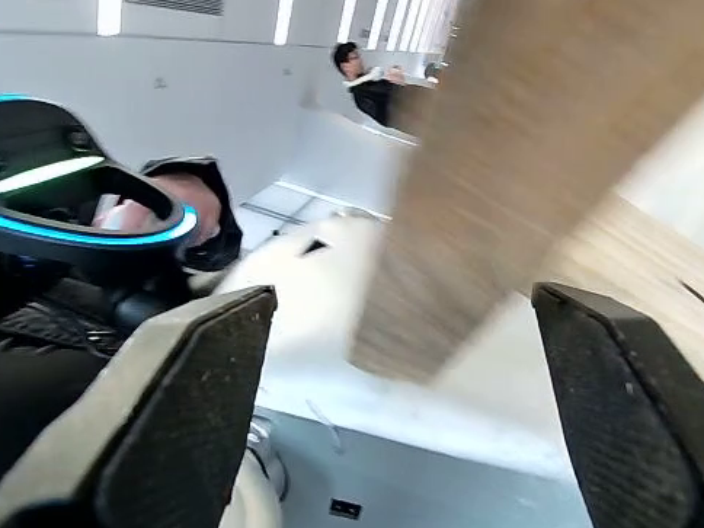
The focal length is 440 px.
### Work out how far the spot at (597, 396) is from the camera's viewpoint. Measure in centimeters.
6.7cm

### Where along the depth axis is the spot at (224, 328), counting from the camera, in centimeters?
8.3cm

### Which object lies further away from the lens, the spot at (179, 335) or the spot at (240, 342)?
The spot at (240, 342)

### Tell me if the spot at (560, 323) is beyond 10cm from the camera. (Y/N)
N

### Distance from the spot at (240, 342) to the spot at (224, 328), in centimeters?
0.7cm

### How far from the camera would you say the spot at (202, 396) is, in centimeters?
7.1cm

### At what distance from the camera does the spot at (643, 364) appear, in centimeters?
5.9cm

